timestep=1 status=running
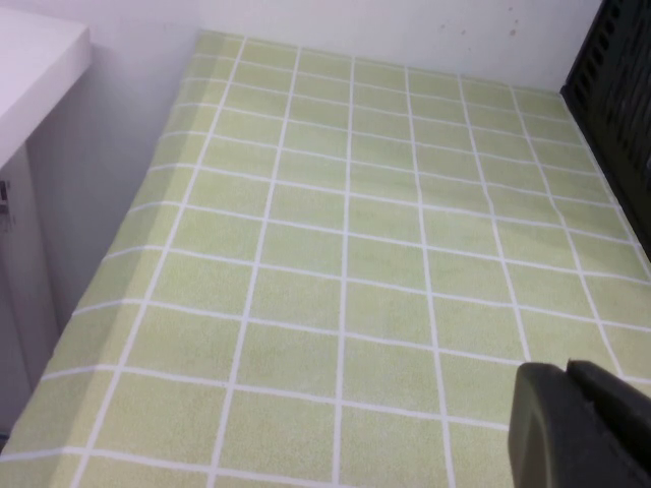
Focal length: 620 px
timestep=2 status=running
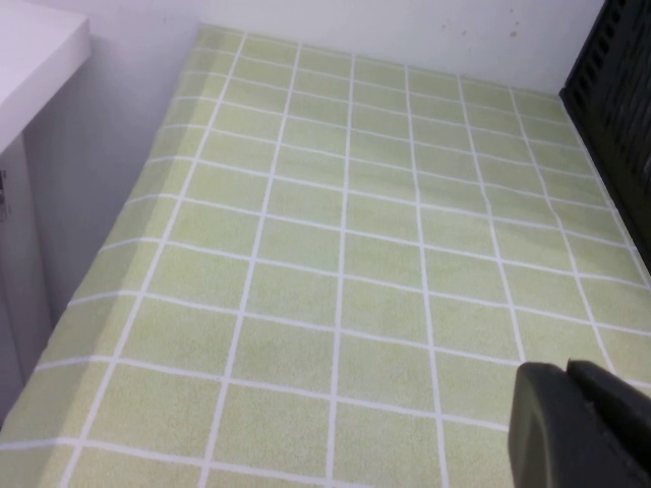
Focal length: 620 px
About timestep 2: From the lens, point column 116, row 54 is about 58.2 cm away.
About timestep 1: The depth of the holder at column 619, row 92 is 49.1 cm.
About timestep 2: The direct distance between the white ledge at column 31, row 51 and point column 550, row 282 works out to 43.0 cm.
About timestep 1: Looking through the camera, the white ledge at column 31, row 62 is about 49.9 cm away.
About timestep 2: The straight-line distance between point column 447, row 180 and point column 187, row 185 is 18.2 cm.
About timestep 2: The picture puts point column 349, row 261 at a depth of 35.2 cm.
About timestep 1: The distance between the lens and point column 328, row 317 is 31.6 cm.
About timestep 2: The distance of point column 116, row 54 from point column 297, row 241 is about 33.9 cm.
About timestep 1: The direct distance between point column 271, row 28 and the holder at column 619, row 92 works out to 29.9 cm.
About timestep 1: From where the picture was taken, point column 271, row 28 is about 56.1 cm away.
